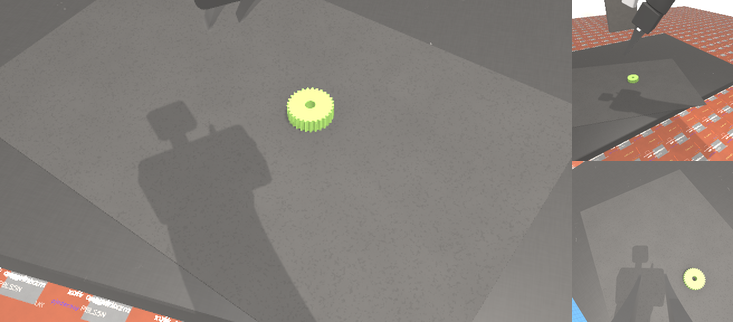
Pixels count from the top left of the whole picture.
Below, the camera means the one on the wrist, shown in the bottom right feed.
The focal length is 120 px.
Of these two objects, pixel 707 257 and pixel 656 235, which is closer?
pixel 707 257

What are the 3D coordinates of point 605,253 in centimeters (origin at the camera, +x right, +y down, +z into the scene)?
(-12.6, 3.1, 32.7)

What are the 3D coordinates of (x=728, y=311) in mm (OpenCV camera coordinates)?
(157, 145, 252)

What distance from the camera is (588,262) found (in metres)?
0.323

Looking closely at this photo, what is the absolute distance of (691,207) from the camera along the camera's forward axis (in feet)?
1.177

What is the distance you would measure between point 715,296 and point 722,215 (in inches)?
8.40

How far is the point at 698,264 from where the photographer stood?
0.963 ft

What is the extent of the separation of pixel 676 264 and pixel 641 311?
132 mm

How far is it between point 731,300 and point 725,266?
72mm

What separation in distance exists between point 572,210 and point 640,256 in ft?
0.932

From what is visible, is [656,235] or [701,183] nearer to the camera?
[656,235]

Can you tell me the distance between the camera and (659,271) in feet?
0.972

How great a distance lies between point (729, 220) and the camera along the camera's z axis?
33.2cm

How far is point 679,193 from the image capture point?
383mm

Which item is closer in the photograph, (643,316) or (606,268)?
(643,316)

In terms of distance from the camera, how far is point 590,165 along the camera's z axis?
0.480 metres

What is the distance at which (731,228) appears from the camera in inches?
12.74
